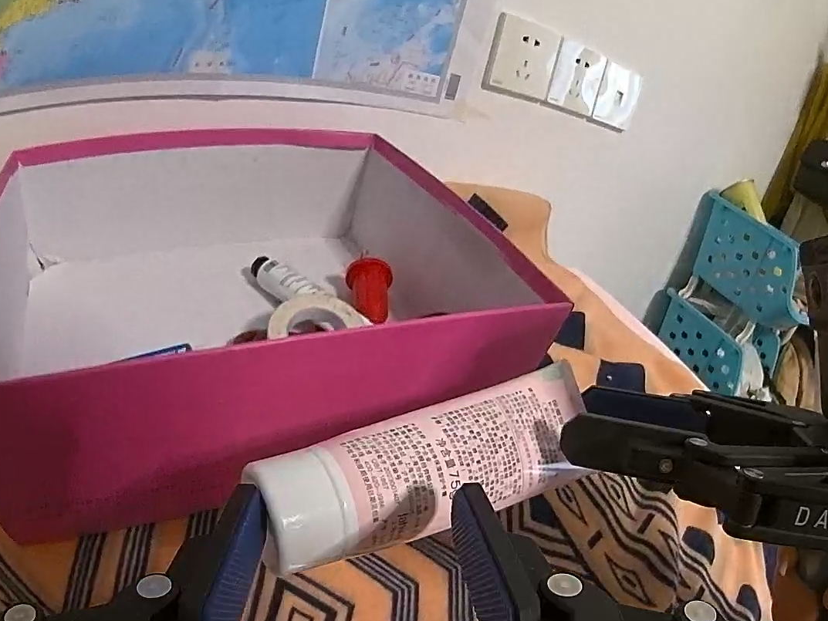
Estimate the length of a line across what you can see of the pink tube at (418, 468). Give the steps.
Actual size ≈ 3.8 cm
Opposite edges: (401, 416), (439, 531)
Size in pixels = √((439 - 401)² + (531 - 416)²) = 121 px
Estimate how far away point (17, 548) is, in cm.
17.2
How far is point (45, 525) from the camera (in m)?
0.172
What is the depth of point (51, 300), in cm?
29.2
